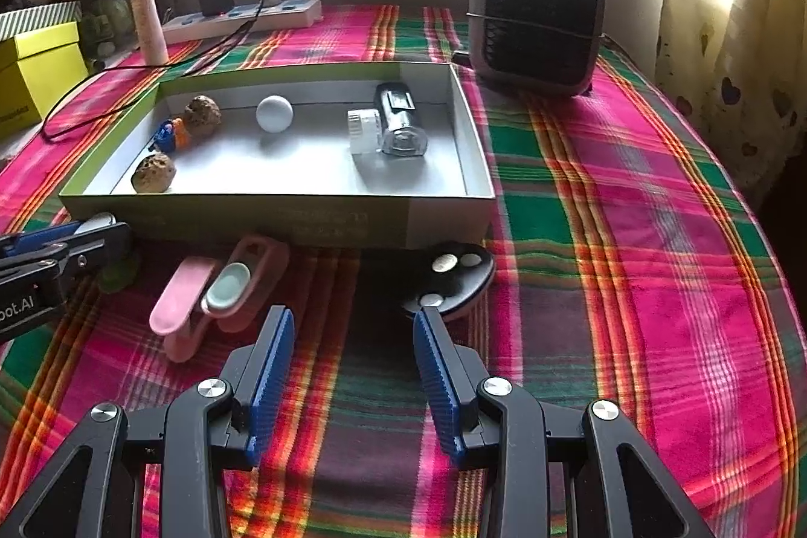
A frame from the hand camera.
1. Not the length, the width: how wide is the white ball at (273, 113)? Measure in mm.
27
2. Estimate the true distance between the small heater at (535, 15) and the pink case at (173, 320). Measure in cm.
31.7
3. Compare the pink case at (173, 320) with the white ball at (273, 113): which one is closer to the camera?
pink case
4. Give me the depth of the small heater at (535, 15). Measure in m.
0.236
